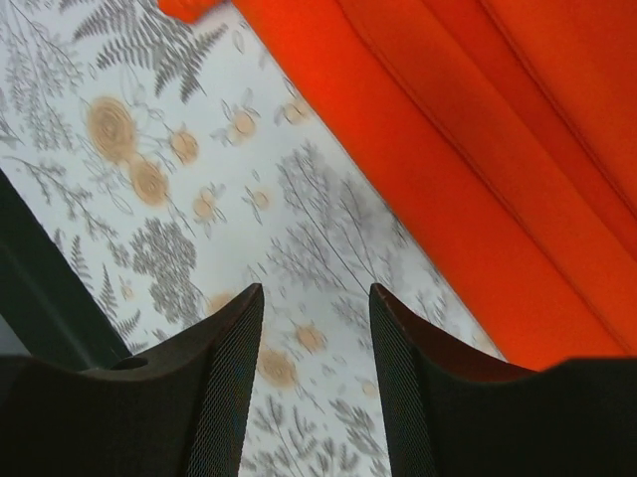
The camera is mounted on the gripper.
The range from the camera to point (283, 461) is 29 cm.
In the comparison between point (533, 180) and point (279, 328), the closer to the camera is point (533, 180).
Looking at point (530, 272) and point (21, 315), what sits nearer the lens is point (530, 272).
The distance from the camera to point (65, 248) minus the distance to point (412, 281) comes out to 9 cm.
The straight-line distance between point (65, 248) and point (533, 180) is 32 cm.
